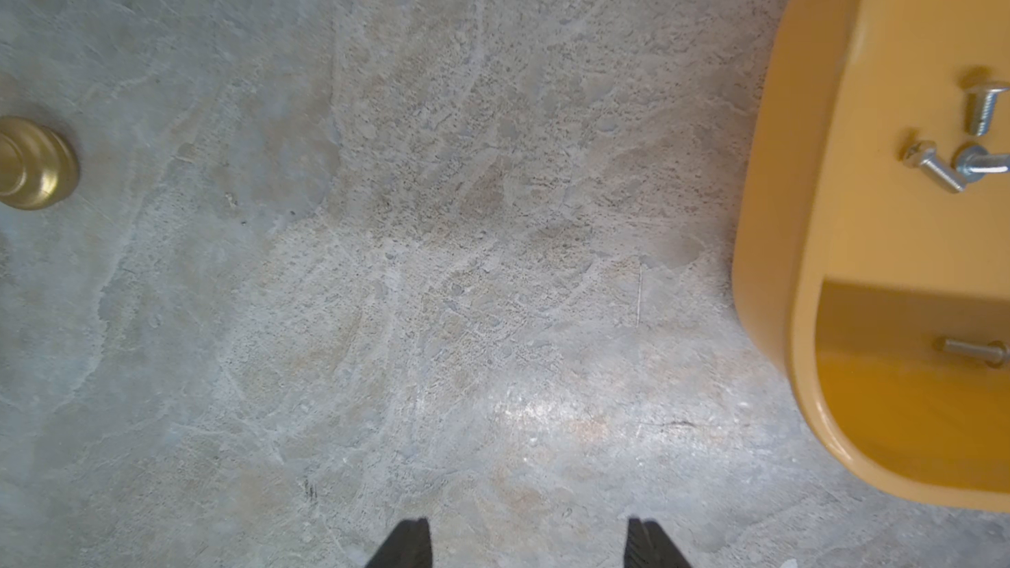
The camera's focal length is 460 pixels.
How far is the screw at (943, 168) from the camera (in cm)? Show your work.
True span ≈ 2.3 cm
Edges: (909, 148), (963, 180)
Apparent span = √((963 - 909)² + (180 - 148)²) = 63 px
Distance = focal length · true span / apparent span = 460 · 2.3 / 63 = 16.8 cm
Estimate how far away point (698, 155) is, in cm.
16.4
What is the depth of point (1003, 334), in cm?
17.4
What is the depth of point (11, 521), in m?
0.193
